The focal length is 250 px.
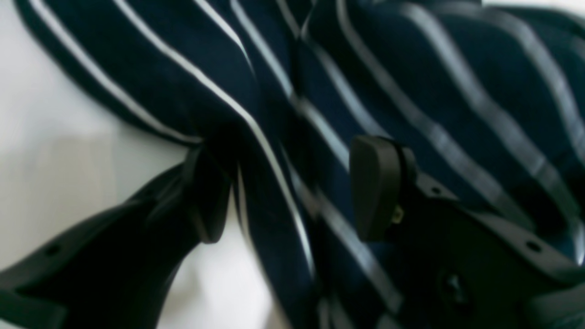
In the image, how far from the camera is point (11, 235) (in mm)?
77

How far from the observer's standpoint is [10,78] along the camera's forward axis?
81 millimetres
